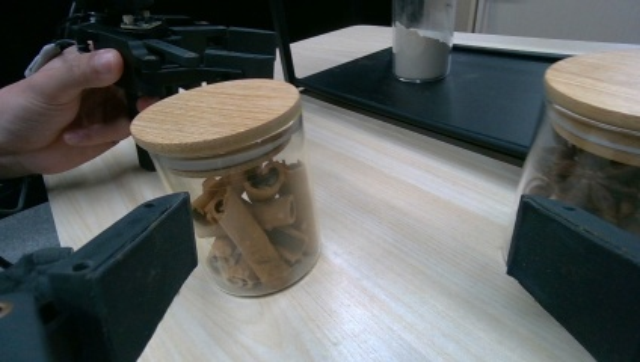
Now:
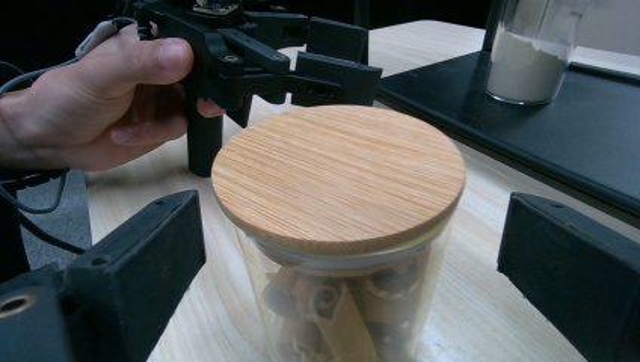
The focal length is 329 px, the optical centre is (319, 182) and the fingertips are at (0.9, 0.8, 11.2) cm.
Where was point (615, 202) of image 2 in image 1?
[498, 148]
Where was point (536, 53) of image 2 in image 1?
[422, 39]
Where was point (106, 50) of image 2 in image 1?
[52, 66]
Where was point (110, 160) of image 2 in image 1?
[67, 162]
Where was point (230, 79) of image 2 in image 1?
[150, 72]
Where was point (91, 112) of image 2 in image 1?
[43, 117]
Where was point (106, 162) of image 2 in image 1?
[63, 163]
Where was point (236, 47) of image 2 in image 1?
[157, 51]
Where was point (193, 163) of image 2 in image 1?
[144, 158]
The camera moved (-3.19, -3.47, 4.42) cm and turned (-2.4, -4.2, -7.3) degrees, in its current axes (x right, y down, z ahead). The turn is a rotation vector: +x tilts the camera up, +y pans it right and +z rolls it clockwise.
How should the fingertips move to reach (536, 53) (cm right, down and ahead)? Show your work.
In image 1: (422, 39)
Lens distortion: small
With the camera's turn undone = (422, 39) rotated by (2.4, 4.2, 7.3) degrees = (471, 35)
Disparity in x = 471 - 536 = -65 px
Pixels from centre = 471 - 319 = 152 px
Depth = (focal length * move right - pixels from centre * move ahead) / disparity = (329 * (-3.19) - 152 * 4.42) / (-65) = (-1049.51 - 671.84) / (-65) = -1721.35 / (-65) = 26.5 cm
Right of the camera: about 17.7 cm
Down from the camera: about -10.6 cm
Offset = (right, down, depth) - fingertips = (17.7, -10.6, 26.5) - (0.9, 0.8, 11.2) = (16.8, -11.4, 15.3) cm
Would closing now pinch that exact spot? no
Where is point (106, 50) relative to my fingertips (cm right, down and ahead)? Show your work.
In image 1: (52, 66)
Lens distortion: small
With the camera's turn undone = (52, 66) rotated by (2.4, 4.2, 7.3) degrees = (102, 26)
Disparity in y = 26 - 50 = -24 px
Pixels from centre = 26 - 182 = -156 px
Depth = (focal length * move down - pixels from centre * move ahead) / disparity = (329 * (-3.47) - (-156) * 4.42) / (-24) = (-1141.63 - (-689.52)) / (-24) = -452.11 / (-24) = 18.8 cm
Right of the camera: about -12.3 cm
Down from the camera: about -7.7 cm
Offset = (right, down, depth) - fingertips = (-12.3, -7.7, 18.8) - (0.9, 0.8, 11.2) = (-13.2, -8.5, 7.6) cm
Would closing now pinch that exact spot? no
